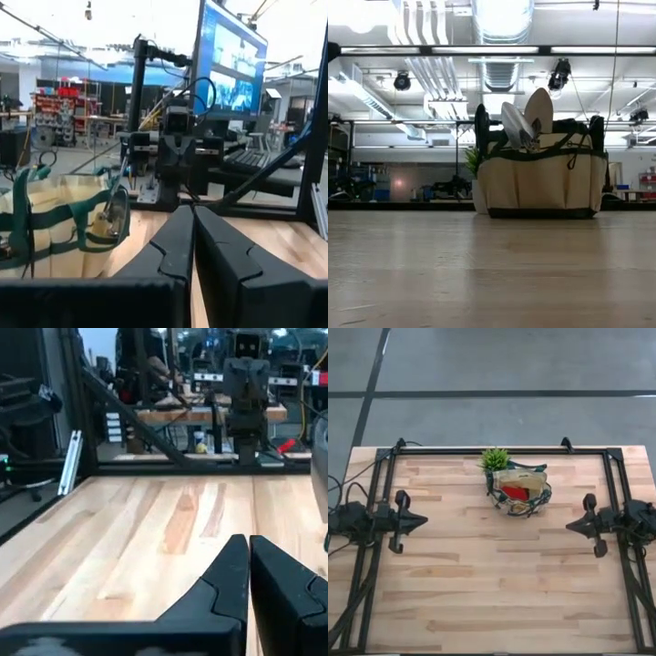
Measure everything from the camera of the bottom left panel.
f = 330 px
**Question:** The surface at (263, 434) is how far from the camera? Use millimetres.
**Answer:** about 707 mm

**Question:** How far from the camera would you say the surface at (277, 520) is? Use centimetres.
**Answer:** about 51.1 cm

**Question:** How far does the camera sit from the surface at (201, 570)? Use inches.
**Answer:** about 16.1 in

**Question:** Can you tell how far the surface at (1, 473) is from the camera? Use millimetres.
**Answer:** about 872 mm

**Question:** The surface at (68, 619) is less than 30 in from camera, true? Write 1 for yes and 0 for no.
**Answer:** 1

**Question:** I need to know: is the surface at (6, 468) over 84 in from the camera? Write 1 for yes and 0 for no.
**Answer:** 0

